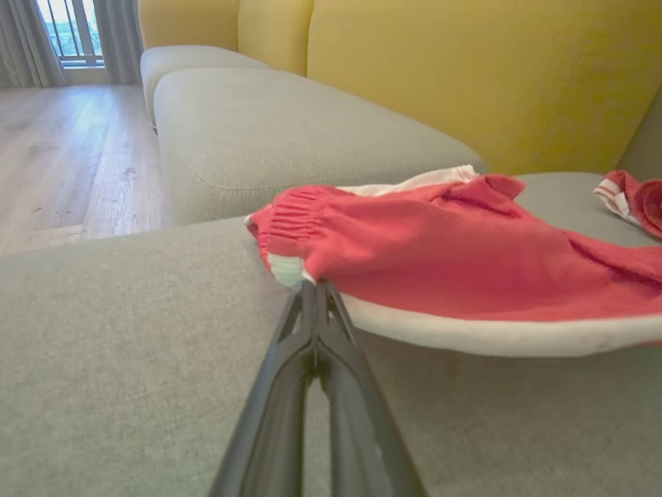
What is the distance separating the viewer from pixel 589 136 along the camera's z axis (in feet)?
2.120

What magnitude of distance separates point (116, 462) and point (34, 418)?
45 millimetres

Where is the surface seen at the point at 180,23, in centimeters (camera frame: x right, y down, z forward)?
(-97.1, -145.5, 214.3)

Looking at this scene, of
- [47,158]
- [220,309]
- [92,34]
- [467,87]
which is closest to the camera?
[220,309]

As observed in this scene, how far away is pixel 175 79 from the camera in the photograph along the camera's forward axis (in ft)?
3.524

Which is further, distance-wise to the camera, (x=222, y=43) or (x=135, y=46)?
(x=135, y=46)

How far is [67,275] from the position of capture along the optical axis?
0.700 feet

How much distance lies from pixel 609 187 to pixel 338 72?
1044mm

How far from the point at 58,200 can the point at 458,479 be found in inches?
53.20

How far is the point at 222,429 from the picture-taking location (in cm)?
13.1

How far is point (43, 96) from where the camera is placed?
7.537ft

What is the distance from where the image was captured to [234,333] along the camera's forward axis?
174 millimetres

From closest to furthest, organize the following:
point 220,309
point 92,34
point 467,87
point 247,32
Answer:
point 220,309, point 467,87, point 247,32, point 92,34

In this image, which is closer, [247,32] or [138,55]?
[247,32]

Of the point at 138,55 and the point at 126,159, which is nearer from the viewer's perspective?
the point at 126,159

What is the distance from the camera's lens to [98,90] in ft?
8.401

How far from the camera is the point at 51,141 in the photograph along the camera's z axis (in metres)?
1.519

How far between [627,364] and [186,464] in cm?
22.2

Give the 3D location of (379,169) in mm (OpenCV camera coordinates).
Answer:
(76, -125, 544)

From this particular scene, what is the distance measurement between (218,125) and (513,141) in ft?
1.811

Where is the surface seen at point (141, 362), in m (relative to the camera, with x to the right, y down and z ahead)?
(-0.091, 0.055, 0.154)

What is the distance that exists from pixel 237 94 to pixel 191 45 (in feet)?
5.356

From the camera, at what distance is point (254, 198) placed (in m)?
0.458
